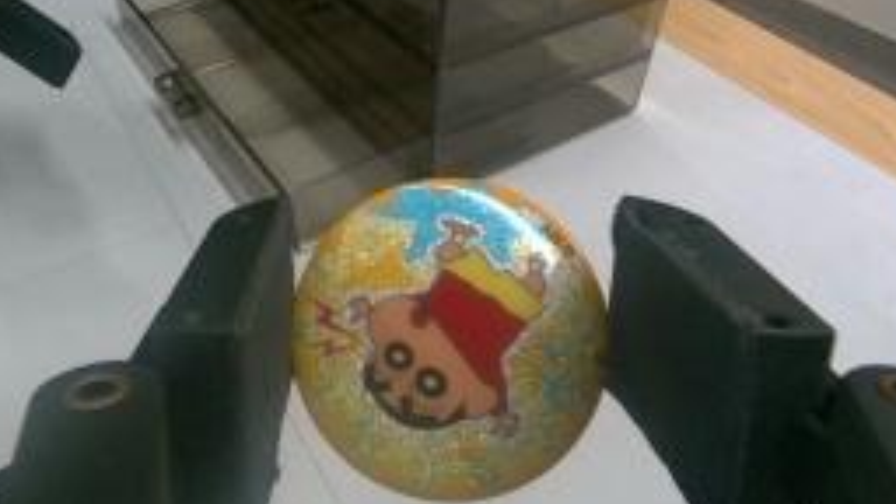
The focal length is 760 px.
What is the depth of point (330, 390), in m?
0.085
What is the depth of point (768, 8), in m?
1.633
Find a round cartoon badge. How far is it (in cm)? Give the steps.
Location: (446, 295)
Edge pixels: (449, 180), (449, 498)
Span in pixels = 498 - 180 = 318 px
Real span: about 3.6 cm
Depth = focal length * real span / span in pixels = 760 * 3.6 / 318 = 8.6 cm
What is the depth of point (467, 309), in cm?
8.4
